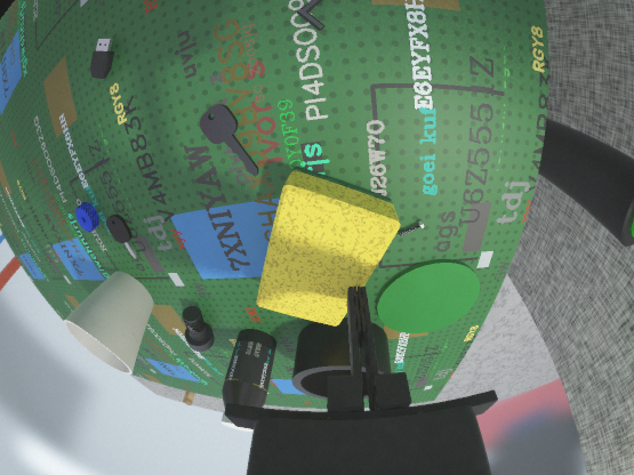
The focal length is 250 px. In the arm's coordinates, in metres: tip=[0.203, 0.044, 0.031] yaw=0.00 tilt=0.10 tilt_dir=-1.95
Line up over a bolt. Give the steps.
Bolt: pixel (411, 228)
Where the gripper would land: (355, 291)
Gap right in the picture ≈ 0.035 m
Gap up in the picture ≈ 0.029 m
Picture right, in the arm's axes = (cos(yaw), sin(yaw)) = (cos(0.00), sin(0.00)) = (1.000, 0.000)
Picture up, in the arm's axes = (-sin(yaw), cos(yaw)) = (0.000, 1.000)
Move = gap right × picture right + gap up × picture up = 0.035 × (1.000, 0.000) + 0.029 × (0.000, 1.000) = (0.035, 0.029) m
Goal = tip + move = (0.203, 0.044) + (0.035, 0.029) = (0.238, 0.073) m
Distance to move = √(0.035² + 0.029²) = 0.045 m
Lined up before the move (within 0.02 m)? 0.045 ≥ 0.02, so no
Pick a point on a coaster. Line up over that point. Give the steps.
Coaster: pixel (428, 296)
Where the gripper would land: (355, 291)
Gap right in the picture ≈ 0.063 m
Gap up in the picture ≈ -0.035 m
Picture right, in the arm's axes = (cos(yaw), sin(yaw)) = (cos(0.00), sin(0.00)) = (1.000, 0.000)
Picture up, in the arm's axes = (-sin(yaw), cos(yaw)) = (0.000, 1.000)
Move = gap right × picture right + gap up × picture up = 0.063 × (1.000, 0.000) + (-0.035) × (0.000, 1.000) = (0.063, -0.035) m
Goal = tip + move = (0.203, 0.044) + (0.063, -0.035) = (0.266, 0.009) m
Distance to move = √(0.063² + (-0.035)²) = 0.072 m
Lined up before the move (within 0.02 m)? 0.072 ≥ 0.02, so no
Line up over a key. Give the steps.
Key: pixel (225, 133)
Where the gripper would land: (355, 291)
Gap right in the picture ≈ -0.074 m
Gap up in the picture ≈ 0.091 m
Picture right, in the arm's axes = (cos(yaw), sin(yaw)) = (cos(0.00), sin(0.00)) = (1.000, 0.000)
Picture up, in the arm's axes = (-sin(yaw), cos(yaw)) = (0.000, 1.000)
Move = gap right × picture right + gap up × picture up = -0.074 × (1.000, 0.000) + 0.091 × (0.000, 1.000) = (-0.074, 0.091) m
Goal = tip + move = (0.203, 0.044) + (-0.074, 0.091) = (0.129, 0.135) m
Distance to move = √((-0.074)² + 0.091²) = 0.117 m
Lined up before the move (within 0.02 m)? 0.117 ≥ 0.02, so no
